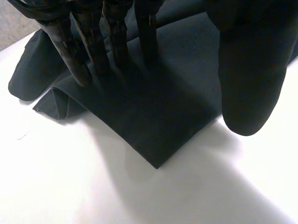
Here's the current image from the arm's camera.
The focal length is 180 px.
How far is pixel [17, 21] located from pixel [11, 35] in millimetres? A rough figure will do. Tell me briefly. I'd say 53 millimeters.
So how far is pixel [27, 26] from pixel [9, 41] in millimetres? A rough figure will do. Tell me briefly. roughly 77 millimeters
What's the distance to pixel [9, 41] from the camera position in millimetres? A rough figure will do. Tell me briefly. Close to 611 millimeters.
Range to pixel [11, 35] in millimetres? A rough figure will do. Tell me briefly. Depth: 606 millimeters.
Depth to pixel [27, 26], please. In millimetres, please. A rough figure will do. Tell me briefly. About 616 millimeters.
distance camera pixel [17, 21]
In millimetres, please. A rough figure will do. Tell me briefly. It's 597 millimeters away.
